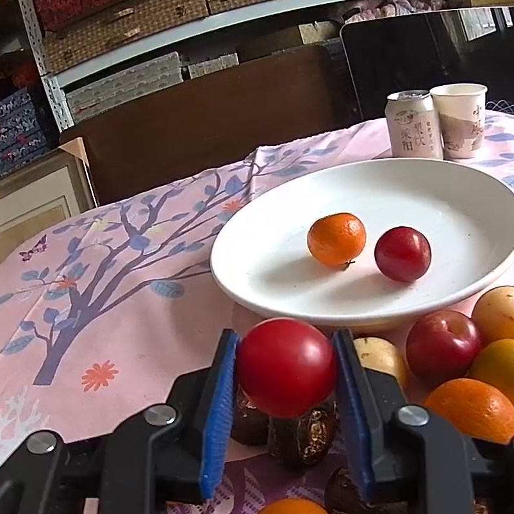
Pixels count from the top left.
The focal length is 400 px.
Q1. If the wrist camera rolled 180 degrees about its lens axis, on which side of the red tomato seen at (286,366) would the red plum appear, right or left?
A1. Left

Q2. Suppose a gust pushed the red plum leftward in the camera's view. Would that bring it nearer to the red tomato seen at (286,366) side to side?
A2. Yes

Q3. Trimming the image from the bottom edge upward, which of the red tomato seen at (286,366) or the orange seen at (336,240) stays visible longer?
A3. The orange

Q4. Should a centred tool travel away from or towards the left side of the frame to grab the white plate seen at (495,201)?
A4. Away from

